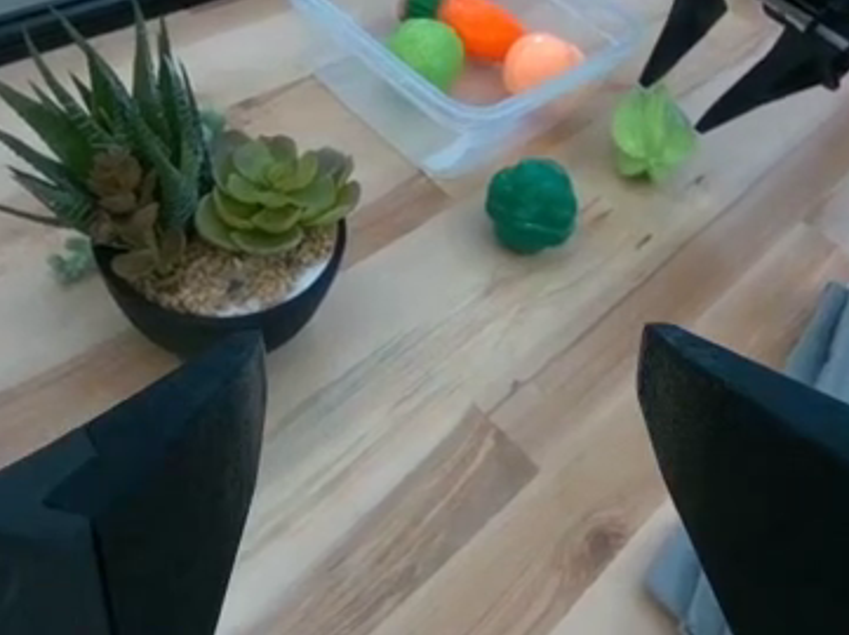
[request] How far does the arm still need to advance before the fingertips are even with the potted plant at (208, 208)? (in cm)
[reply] 18.2
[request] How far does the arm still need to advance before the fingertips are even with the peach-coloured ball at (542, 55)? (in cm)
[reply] 36.5
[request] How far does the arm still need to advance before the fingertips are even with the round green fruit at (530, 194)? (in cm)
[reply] 26.9
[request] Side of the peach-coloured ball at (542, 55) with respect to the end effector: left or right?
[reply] right
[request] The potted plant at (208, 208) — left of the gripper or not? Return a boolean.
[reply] True
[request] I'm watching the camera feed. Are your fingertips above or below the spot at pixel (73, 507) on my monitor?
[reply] Above
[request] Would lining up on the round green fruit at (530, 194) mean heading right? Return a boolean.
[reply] True
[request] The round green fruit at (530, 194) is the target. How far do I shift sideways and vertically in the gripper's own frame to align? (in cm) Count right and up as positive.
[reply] 6.5, -5.9
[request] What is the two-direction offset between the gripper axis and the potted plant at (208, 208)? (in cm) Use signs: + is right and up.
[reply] -7.6, -3.7
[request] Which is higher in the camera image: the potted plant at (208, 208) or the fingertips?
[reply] The potted plant at (208, 208)
